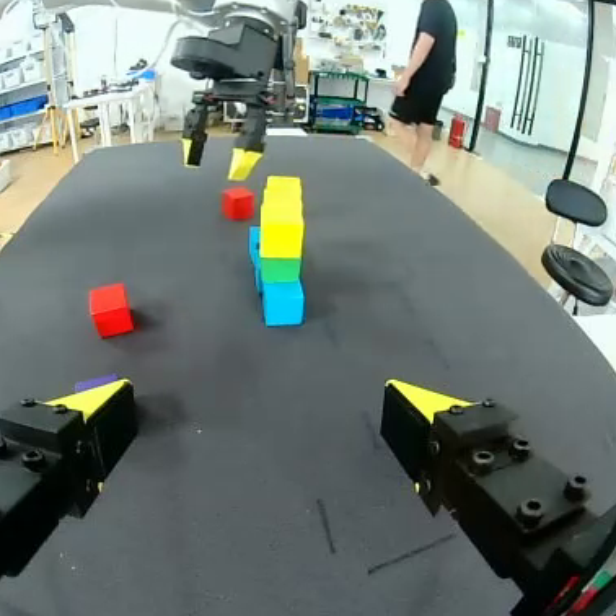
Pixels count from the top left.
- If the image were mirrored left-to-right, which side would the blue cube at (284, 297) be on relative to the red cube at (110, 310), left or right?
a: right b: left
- b: left
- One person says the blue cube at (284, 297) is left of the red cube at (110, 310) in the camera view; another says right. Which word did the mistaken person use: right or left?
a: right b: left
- b: left
